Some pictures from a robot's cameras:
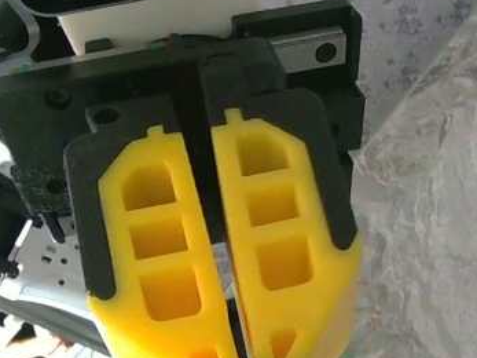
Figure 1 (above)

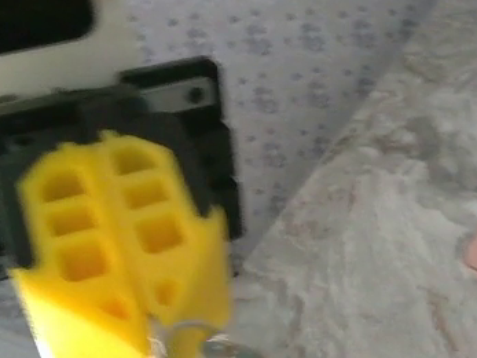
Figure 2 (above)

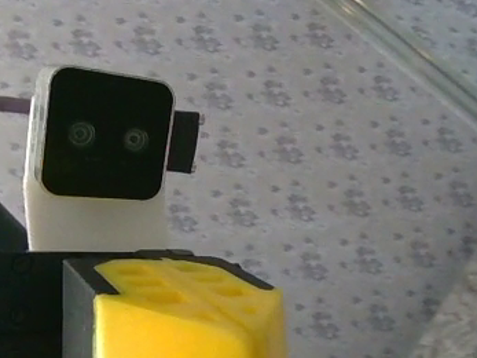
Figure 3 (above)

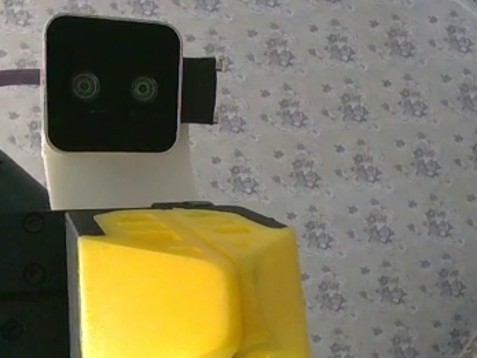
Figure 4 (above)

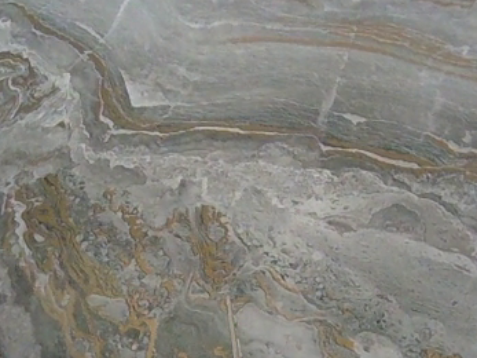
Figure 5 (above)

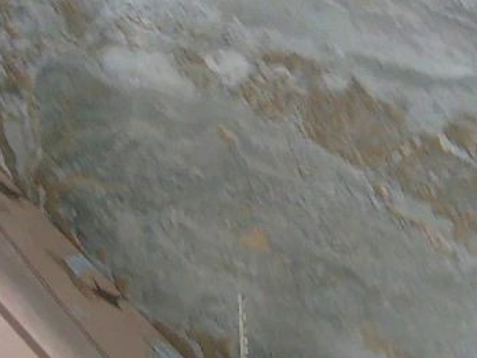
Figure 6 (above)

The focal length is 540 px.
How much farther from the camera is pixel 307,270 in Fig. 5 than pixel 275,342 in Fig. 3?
7.1 cm
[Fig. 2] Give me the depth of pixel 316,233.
68.7 cm
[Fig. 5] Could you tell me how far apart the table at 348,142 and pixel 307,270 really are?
5.2 cm
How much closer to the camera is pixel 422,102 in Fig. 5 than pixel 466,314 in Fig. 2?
24.5 cm
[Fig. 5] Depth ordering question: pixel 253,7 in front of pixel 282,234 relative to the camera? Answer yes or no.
No
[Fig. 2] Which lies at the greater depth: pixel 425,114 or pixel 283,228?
Pixel 283,228
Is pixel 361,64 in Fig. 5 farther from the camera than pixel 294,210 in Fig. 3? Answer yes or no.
No
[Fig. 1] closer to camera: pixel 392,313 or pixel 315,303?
Pixel 315,303
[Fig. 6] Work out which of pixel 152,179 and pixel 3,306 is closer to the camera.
Pixel 3,306
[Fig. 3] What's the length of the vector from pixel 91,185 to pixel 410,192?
71.3 cm
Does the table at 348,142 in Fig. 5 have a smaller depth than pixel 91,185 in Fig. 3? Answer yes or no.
No
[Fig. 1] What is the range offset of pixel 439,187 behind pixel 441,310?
9.0 cm
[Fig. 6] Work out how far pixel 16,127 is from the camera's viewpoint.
20.1 cm
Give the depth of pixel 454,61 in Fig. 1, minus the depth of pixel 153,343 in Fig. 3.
57.2 cm
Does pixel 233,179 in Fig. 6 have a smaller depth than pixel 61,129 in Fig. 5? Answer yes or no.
Yes
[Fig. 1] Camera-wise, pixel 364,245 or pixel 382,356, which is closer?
Pixel 382,356
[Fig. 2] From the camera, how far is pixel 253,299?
71.5 cm
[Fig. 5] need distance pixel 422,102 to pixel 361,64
3.0 cm
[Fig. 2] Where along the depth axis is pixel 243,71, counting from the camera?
78.1 cm
